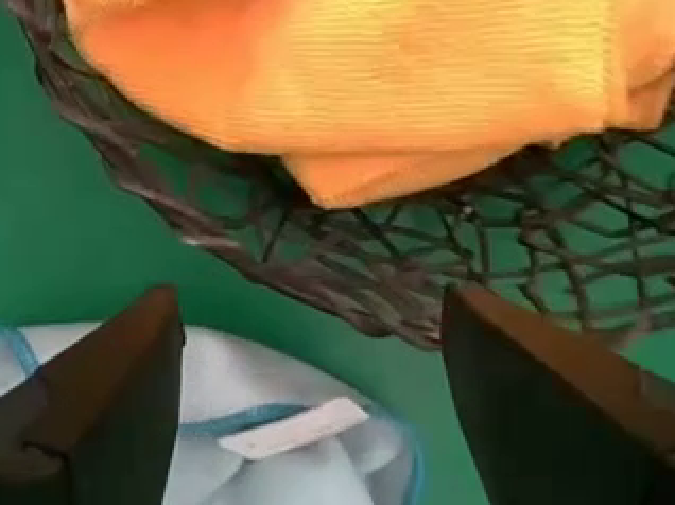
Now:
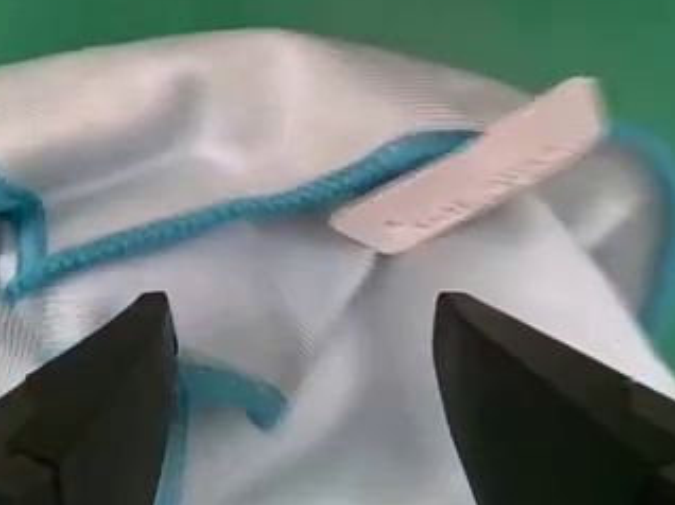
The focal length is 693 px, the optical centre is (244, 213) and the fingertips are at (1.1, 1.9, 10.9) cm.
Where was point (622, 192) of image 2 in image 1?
[391, 443]
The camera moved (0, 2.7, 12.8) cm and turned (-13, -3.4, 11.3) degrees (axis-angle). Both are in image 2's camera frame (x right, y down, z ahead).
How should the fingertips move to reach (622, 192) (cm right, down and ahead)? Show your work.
Match in image 1: (391, 443)
Lens distortion: small
With the camera's turn undone = (391, 443) rotated by (13, 3.4, -11.3) degrees = (453, 245)
Shift in x = 453 − 622 = -169 px
Pixels from centre = 453 − 244 = 209 px
Depth = (focal length × move right − pixels from centre × move ahead) ÷ shift = (693 × 0 − 209 × 12.8) ÷ (-169) = (0 − 2675.2) ÷ (-169) = -2675.2 ÷ (-169) = 15.8 cm
Right of the camera = (x − centre x) × depth ÷ focal length = (622 − 244) × 15.8 ÷ 693 = 8.6 cm
Down from the camera = (y − centre y) × depth ÷ focal length = (192 − 213) × 15.8 ÷ 693 = -0.5 cm
Offset = (right, down, depth) − fingertips = (8.6, -0.5, 15.8) − (1.1, 1.9, 10.9) = (7.5, -2.4, 4.9) cm
Between the fingers? no
